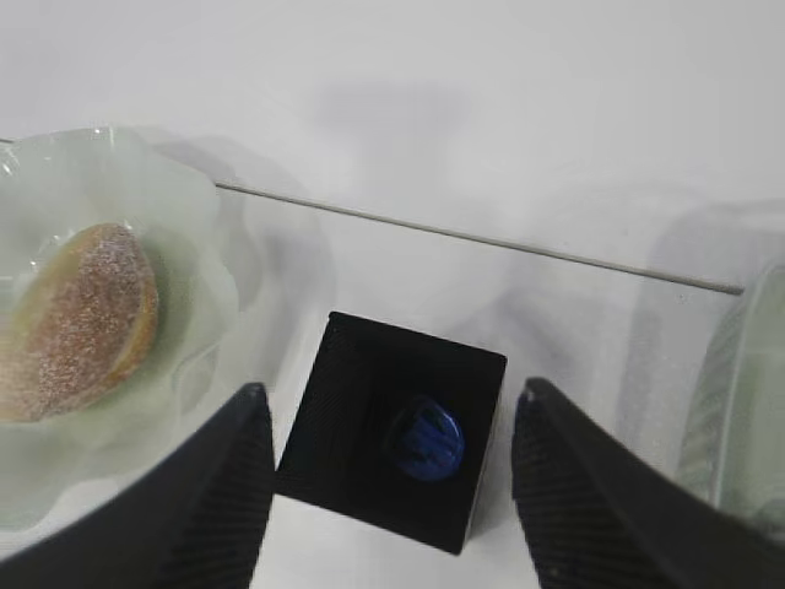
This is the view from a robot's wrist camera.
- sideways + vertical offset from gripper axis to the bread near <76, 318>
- 155 millimetres to the left; 76 millimetres down
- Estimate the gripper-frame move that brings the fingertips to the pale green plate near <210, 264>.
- 93 millimetres to the left; 59 millimetres down; 203 millimetres forward
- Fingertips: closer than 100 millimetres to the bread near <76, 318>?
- No
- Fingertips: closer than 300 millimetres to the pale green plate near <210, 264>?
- Yes
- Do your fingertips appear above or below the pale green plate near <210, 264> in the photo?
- Below
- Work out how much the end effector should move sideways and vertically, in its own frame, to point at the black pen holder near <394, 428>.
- 5 millimetres to the right; 128 millimetres down
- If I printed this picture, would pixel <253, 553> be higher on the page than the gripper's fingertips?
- No
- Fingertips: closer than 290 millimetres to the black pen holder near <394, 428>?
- Yes
